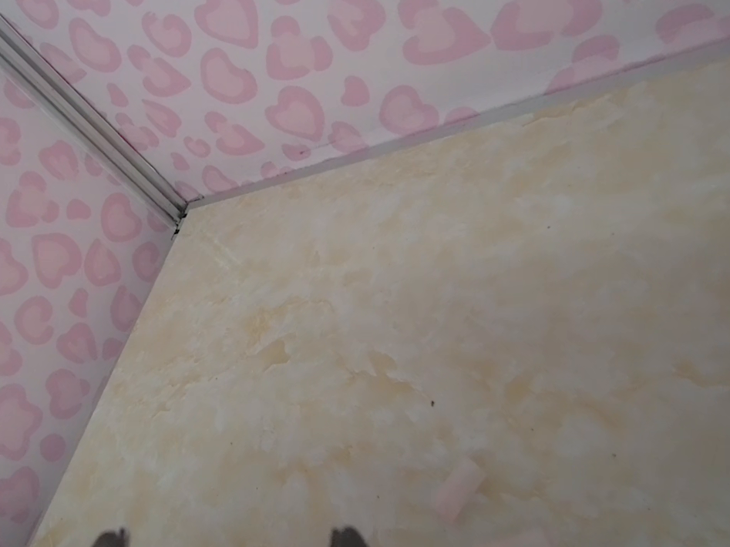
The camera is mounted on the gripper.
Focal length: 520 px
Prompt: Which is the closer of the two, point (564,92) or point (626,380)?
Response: It looks like point (626,380) is nearer.

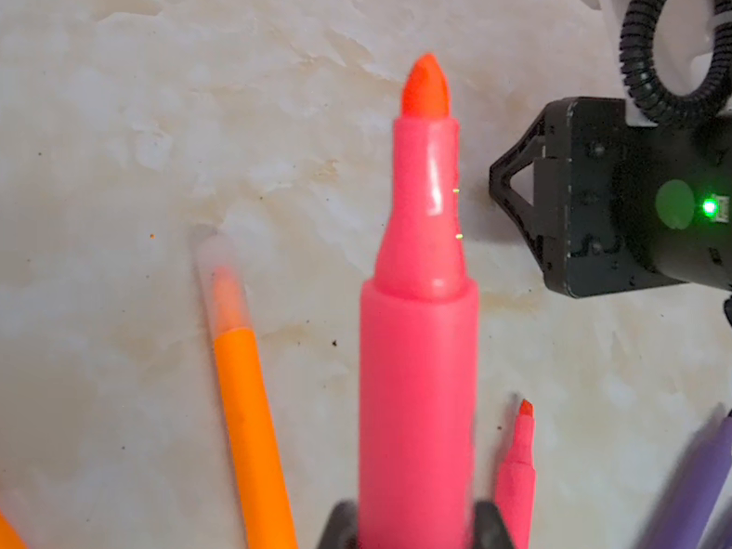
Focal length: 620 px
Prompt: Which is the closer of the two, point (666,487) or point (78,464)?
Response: It looks like point (78,464) is nearer.

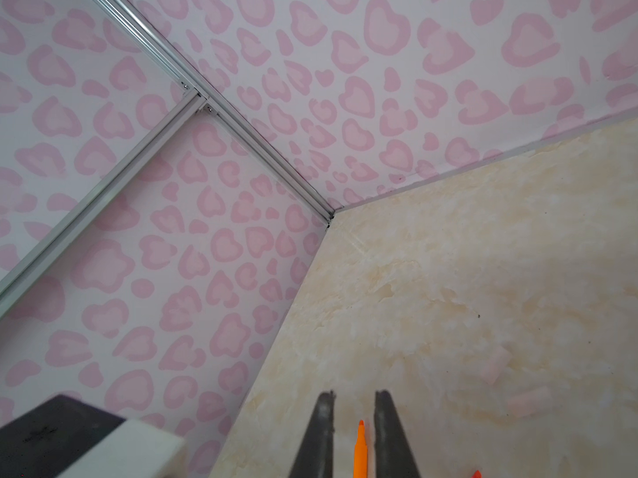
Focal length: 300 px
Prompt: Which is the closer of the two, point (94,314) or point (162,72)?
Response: It looks like point (94,314) is nearer.

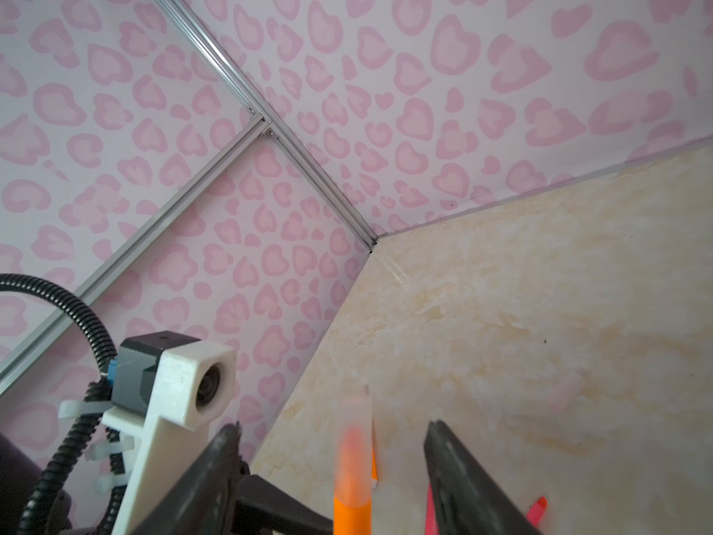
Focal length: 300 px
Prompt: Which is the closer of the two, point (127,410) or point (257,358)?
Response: It looks like point (127,410) is nearer.

